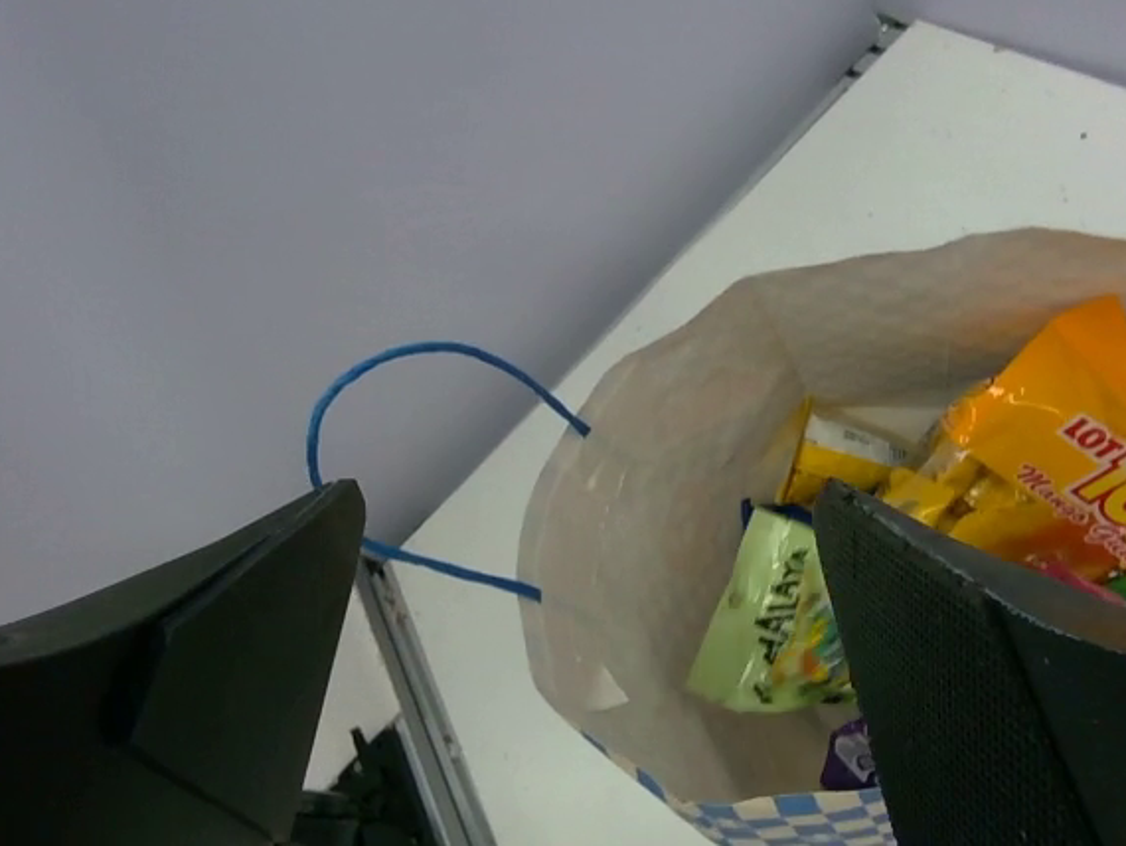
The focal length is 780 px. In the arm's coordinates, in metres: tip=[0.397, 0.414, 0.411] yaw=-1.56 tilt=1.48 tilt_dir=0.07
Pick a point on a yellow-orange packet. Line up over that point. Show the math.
Yellow-orange packet: pixel (1077, 425)
Spot straight below the gripper: (983, 746)
Gap right in the picture ≈ 0.090 m
Gap up in the picture ≈ 0.088 m
Picture right, in the arm's axes = (cos(yaw), sin(yaw)) = (cos(-1.56), sin(-1.56)) = (0.011, -1.000)
Picture up, in the arm's axes = (-sin(yaw), cos(yaw)) = (1.000, 0.011)
Move = gap right · picture right + gap up · picture up = 0.090 · (0.011, -1.000) + 0.088 · (1.000, 0.011) = (0.089, -0.089) m
New position = tip + move = (0.397, 0.414) + (0.089, -0.089) = (0.486, 0.325) m
Length of the move = √(0.089² + (-0.089)²) = 0.126 m
Lined up before the move (within 0.02 m)? 0.126 ≥ 0.02, so no
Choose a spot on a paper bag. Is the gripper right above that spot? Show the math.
Paper bag: pixel (629, 534)
Spot straight below the gripper: (983, 746)
Gap right in the picture ≈ -0.100 m
Gap up in the picture ≈ 0.075 m
Picture right, in the arm's axes = (cos(yaw), sin(yaw)) = (cos(-1.56), sin(-1.56)) = (0.011, -1.000)
Picture up, in the arm's axes = (-sin(yaw), cos(yaw)) = (1.000, 0.011)
Move = gap right · picture right + gap up · picture up = -0.100 · (0.011, -1.000) + 0.075 · (1.000, 0.011) = (0.074, 0.101) m
New position = tip + move = (0.397, 0.414) + (0.074, 0.101) = (0.471, 0.515) m
Length of the move = √(0.074² + 0.101²) = 0.125 m
Lined up (within 0.02 m)? 0.125 ≥ 0.02, so no
